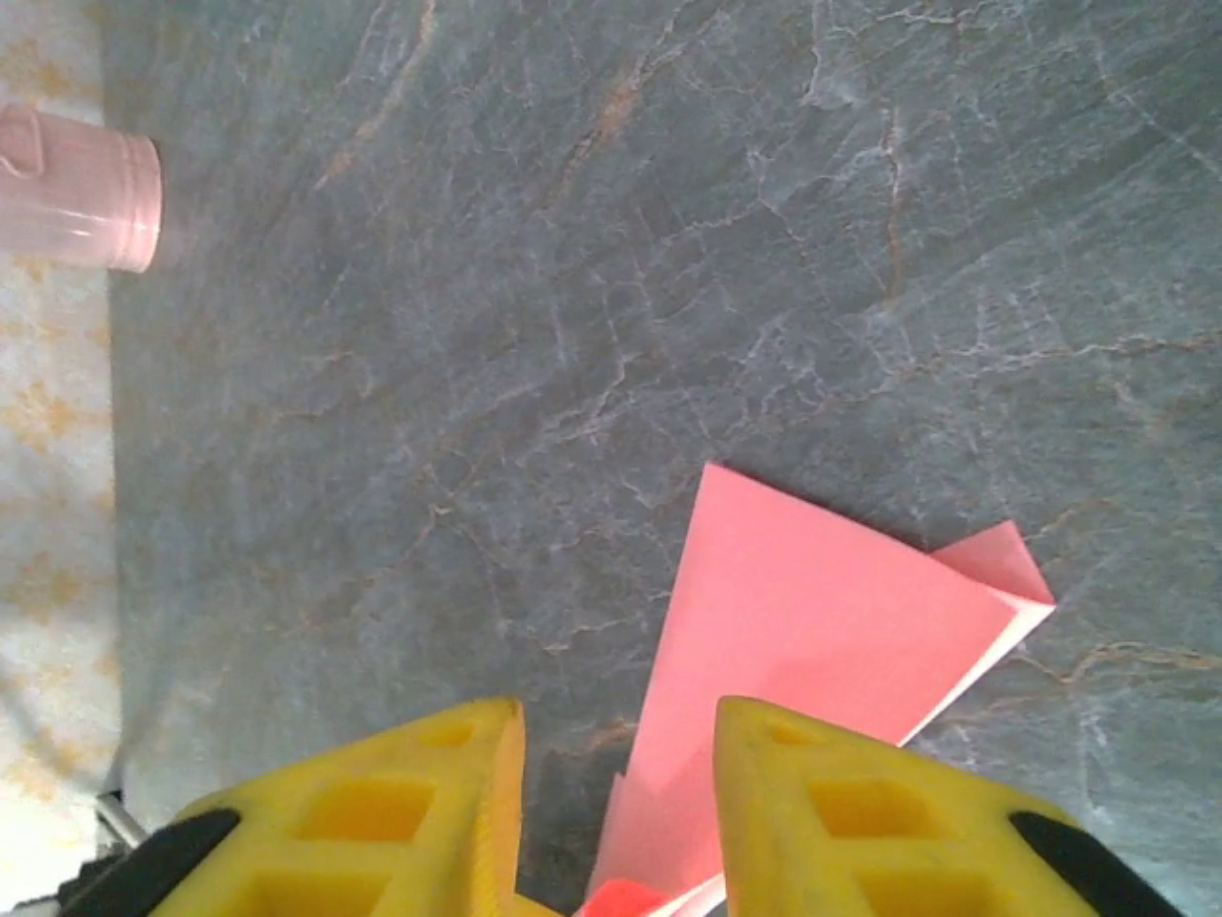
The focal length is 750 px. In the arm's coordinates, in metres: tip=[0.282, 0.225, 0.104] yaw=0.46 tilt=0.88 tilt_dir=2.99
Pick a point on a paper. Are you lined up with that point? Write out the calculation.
Paper: pixel (804, 610)
Where the gripper would land if it went straight down: (913, 622)
Error right in the image: about -0.026 m
Error up in the image: about -0.001 m
Image right, in the arm's axes = (cos(yaw), sin(yaw)) = (cos(0.46), sin(0.46)) = (0.896, 0.444)
Image up, in the arm's axes = (-sin(yaw), cos(yaw)) = (-0.444, 0.896)
Move = error right * image right + error up * image up = -0.026 * (0.896, 0.444) + (-0.001) * (-0.444, 0.896) = (-0.023, -0.012) m
New position = tip + move = (0.282, 0.225) + (-0.023, -0.012) = (0.259, 0.213) m
Distance to move = sqrt((-0.023)^2 + (-0.012)^2) = 0.026 m
Lined up (within 0.02 m)? 0.026 >= 0.02, so no
